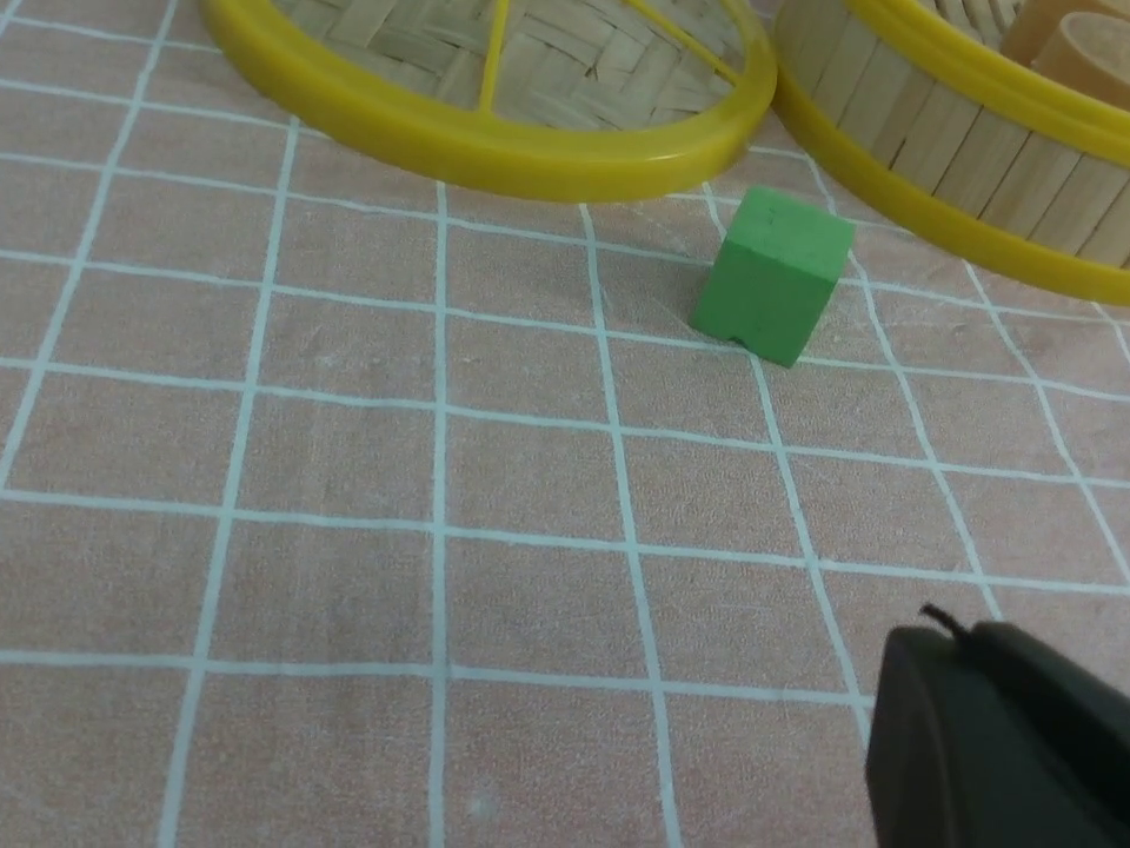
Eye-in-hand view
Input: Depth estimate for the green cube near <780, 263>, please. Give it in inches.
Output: From the viewpoint of this photo, the green cube near <780, 263> is 12 inches away.
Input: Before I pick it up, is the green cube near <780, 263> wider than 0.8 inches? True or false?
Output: True
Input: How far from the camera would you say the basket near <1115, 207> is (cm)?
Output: The distance between the lens and the basket near <1115, 207> is 37 centimeters.
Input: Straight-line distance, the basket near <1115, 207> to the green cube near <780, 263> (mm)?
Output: The real-world distance between the basket near <1115, 207> and the green cube near <780, 263> is approximately 146 millimeters.
